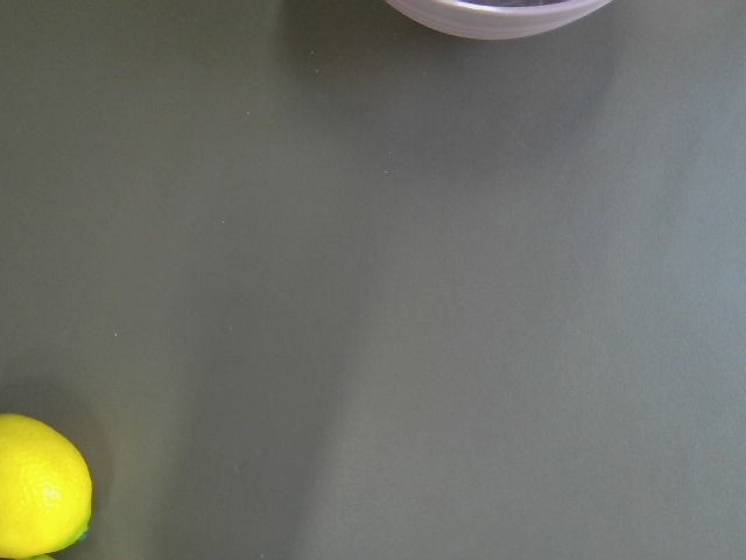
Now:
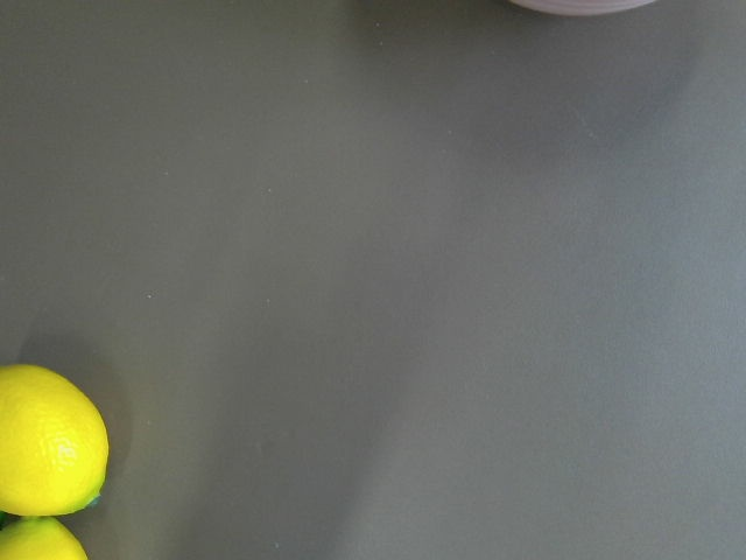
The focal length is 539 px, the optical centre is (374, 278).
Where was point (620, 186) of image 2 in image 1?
[553, 192]
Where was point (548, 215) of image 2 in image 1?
[488, 225]
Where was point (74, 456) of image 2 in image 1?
[58, 498]
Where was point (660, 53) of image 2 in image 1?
[581, 62]
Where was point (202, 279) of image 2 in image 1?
[165, 313]
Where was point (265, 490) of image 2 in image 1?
[246, 507]
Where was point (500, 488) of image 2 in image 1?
[464, 482]
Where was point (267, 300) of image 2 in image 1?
[230, 328]
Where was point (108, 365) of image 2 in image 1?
[83, 404]
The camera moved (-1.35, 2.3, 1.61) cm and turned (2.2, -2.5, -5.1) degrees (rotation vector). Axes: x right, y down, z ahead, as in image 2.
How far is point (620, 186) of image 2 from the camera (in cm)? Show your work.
Same point in image 1: (553, 192)
Lens distortion: small
With the camera's turn undone = (553, 192) rotated by (-2.2, 2.5, 5.1) degrees = (585, 229)
Shift in y = 229 − 186 = 43 px
Pixels from centre = 229 − 278 = -49 px
Depth = (focal length × move down − pixels from centre × move ahead) / shift = (539 × 2.3 − (-49) × 1.61) / 43 = (1239.7 − (-78.89)) / 43 = 1318.59 / 43 = 30.7 cm
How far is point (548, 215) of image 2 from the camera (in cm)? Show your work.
Same point in image 1: (488, 225)
Lens distortion: small
With the camera's turn undone = (488, 225) rotated by (-2.2, 2.5, 5.1) degrees = (516, 257)
Shift in y = 257 − 215 = 42 px
Pixels from centre = 257 − 278 = -21 px
Depth = (focal length × move down − pixels from centre × move ahead) / shift = (539 × 2.3 − (-21) × 1.61) / 42 = (1239.7 − (-33.81)) / 42 = 1273.51 / 42 = 30.3 cm
